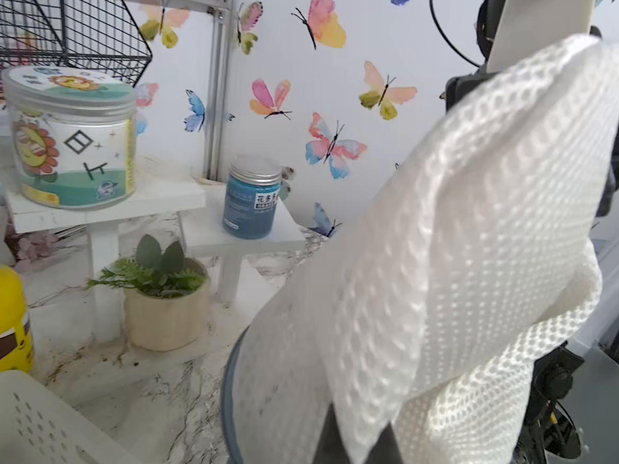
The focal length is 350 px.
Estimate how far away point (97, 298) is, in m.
0.405
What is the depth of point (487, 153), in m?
0.074
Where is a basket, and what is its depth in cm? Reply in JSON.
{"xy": [2, 458], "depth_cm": 32.5}
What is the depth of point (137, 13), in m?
0.599
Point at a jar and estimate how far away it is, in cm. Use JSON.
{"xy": [72, 108], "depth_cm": 25.3}
